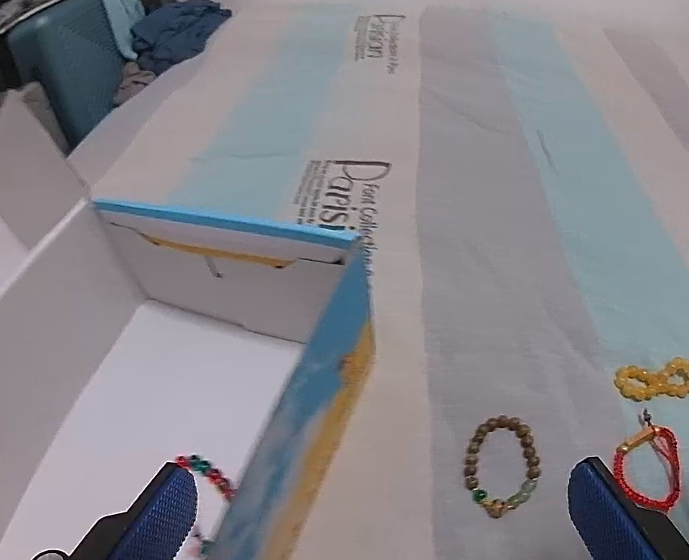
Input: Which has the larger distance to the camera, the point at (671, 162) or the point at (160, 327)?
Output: the point at (671, 162)
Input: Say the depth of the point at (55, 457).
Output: approximately 29.7 cm
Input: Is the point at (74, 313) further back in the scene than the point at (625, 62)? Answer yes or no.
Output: no
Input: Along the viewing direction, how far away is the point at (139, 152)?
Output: approximately 63.2 cm
